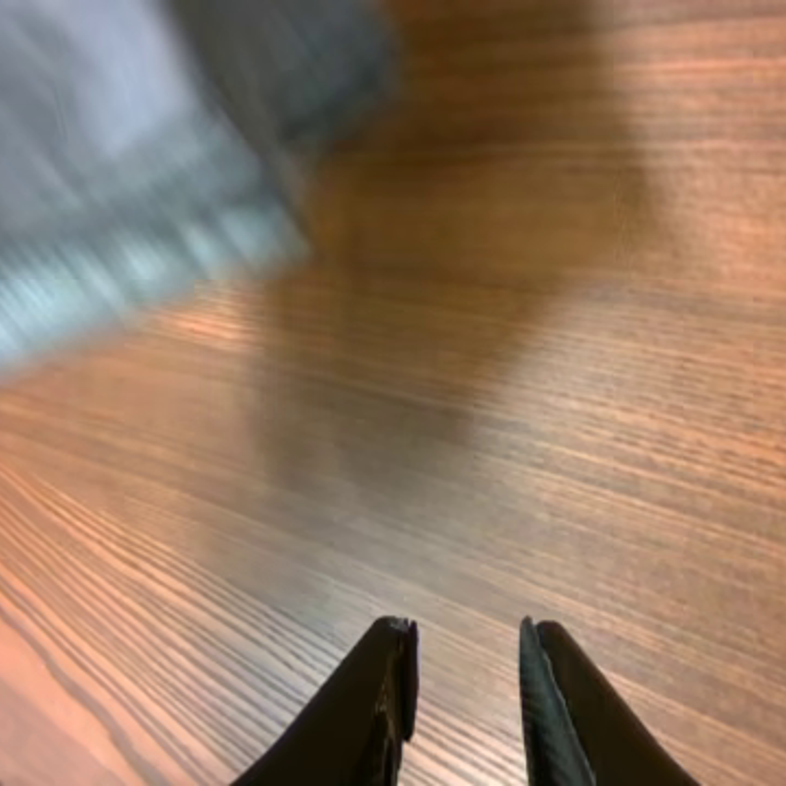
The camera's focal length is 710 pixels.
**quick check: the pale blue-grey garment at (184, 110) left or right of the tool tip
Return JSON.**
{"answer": "left"}

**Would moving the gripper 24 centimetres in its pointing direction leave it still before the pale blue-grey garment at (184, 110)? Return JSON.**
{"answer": false}

